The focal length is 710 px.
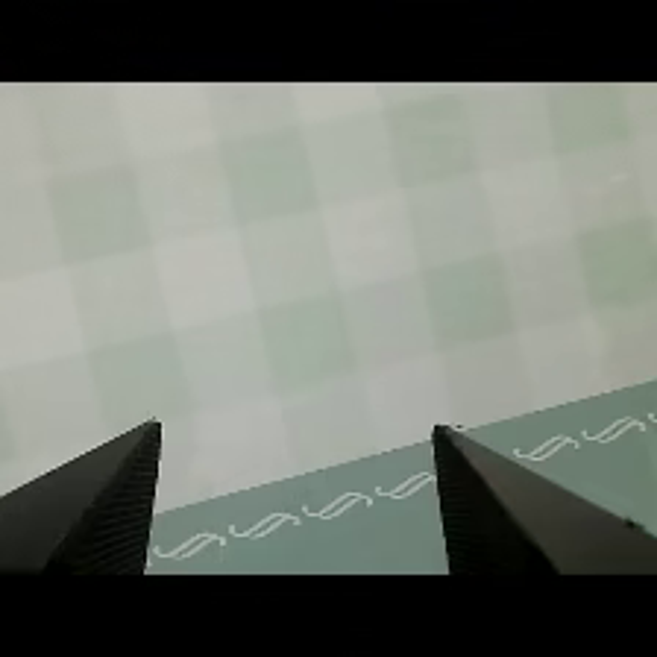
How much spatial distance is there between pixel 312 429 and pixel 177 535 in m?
0.076

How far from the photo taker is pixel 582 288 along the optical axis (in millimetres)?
334

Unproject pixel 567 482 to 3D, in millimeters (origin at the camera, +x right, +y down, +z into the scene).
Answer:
(124, 68, 336)

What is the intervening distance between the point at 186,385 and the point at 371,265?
0.327ft

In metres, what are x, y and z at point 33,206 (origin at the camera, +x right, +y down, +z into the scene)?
(-0.118, -0.058, 0.305)

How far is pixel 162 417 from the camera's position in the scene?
31.2 centimetres

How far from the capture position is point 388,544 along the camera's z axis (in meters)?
0.324

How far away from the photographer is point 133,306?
1.019ft

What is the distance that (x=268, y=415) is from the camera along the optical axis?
31.8 cm

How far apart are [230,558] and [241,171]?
0.570ft

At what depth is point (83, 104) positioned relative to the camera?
307 mm

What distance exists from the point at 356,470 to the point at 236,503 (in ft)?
0.185

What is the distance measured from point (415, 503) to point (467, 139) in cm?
17.1

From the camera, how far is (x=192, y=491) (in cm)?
31.4

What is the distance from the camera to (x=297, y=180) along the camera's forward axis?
1.044 feet

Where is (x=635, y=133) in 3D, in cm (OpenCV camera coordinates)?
(15.7, -9.9, 33.6)

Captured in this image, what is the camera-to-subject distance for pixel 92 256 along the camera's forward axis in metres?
0.308

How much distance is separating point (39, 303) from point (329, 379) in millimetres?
132
